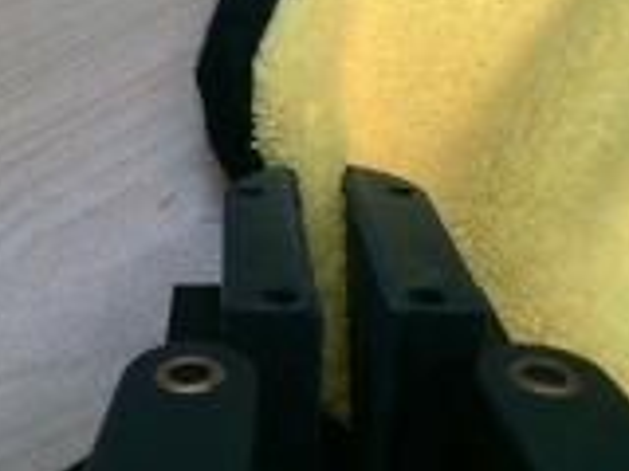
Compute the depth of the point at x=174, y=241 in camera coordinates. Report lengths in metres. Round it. 0.12 m
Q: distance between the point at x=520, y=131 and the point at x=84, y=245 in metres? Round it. 0.06 m
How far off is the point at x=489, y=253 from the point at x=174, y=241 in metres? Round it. 0.04 m
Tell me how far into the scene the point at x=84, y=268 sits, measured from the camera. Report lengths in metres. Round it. 0.12 m
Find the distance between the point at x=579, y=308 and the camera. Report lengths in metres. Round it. 0.10 m
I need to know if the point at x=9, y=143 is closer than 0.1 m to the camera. no
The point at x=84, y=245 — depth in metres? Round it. 0.12 m
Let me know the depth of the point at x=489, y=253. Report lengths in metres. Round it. 0.10 m
